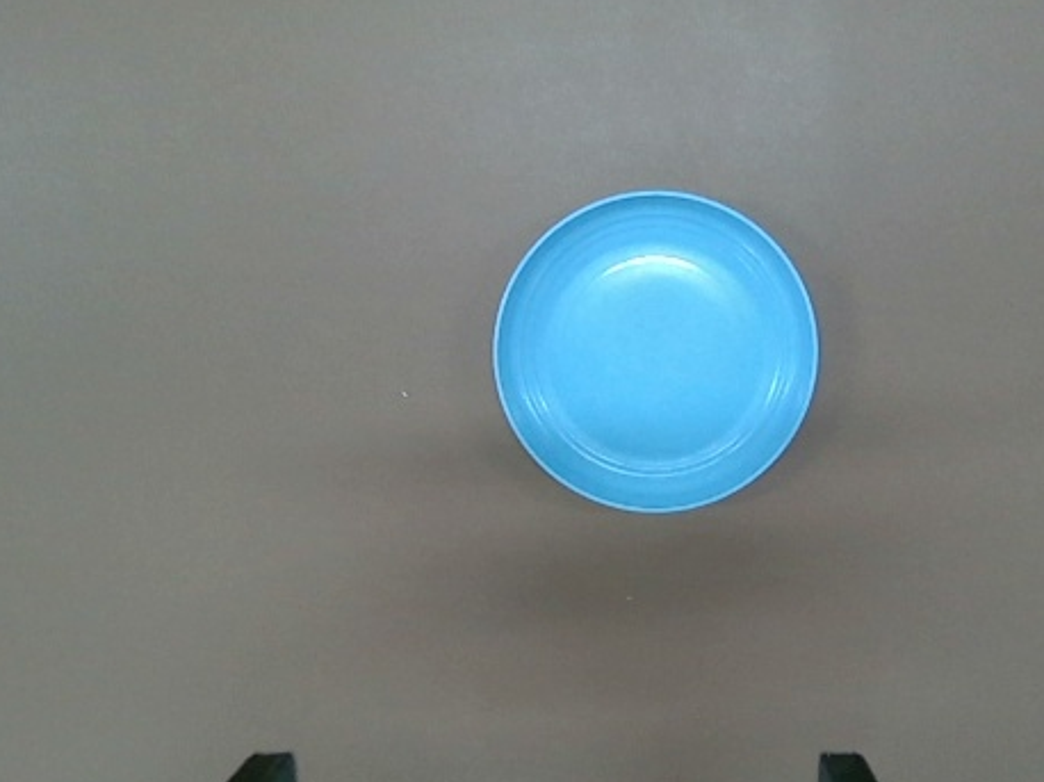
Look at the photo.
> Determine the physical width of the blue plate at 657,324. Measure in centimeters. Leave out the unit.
19.7
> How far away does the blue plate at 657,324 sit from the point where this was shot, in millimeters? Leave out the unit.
553
